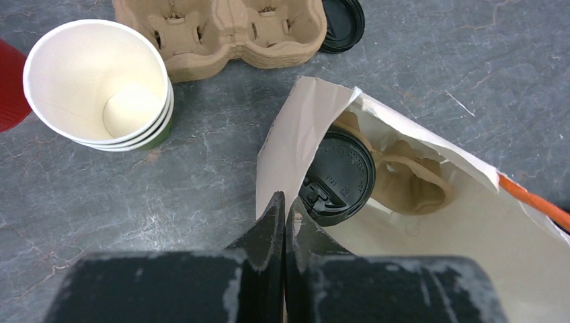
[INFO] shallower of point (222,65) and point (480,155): point (222,65)
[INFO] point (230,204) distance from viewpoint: 14.0 inches
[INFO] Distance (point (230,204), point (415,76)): 13.2 inches
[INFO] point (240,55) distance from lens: 12.8 inches
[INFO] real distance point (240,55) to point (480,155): 16.0 inches
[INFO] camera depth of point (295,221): 4.1 inches
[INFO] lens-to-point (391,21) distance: 17.4 inches
